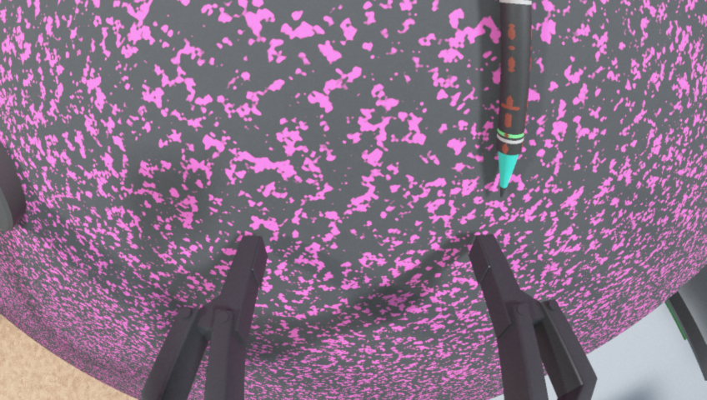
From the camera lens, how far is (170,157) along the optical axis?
10.7cm

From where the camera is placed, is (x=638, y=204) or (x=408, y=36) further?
(x=638, y=204)

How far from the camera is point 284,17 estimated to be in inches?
3.05

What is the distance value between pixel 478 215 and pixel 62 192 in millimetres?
226

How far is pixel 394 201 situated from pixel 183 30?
102mm

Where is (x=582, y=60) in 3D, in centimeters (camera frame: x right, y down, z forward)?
(8.6, -5.2, 8.1)

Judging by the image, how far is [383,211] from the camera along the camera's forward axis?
0.411 feet

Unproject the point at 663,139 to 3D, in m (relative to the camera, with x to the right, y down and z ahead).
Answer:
(0.168, -0.033, 0.098)

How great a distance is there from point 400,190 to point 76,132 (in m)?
0.152

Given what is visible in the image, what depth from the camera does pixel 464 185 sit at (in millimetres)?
117

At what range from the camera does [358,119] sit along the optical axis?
0.100 m

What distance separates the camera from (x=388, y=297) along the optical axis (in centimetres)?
16.6

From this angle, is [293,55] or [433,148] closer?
[293,55]

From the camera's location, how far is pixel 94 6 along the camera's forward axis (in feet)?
0.210

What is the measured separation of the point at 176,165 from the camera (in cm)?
10.9

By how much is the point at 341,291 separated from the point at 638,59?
0.189 metres
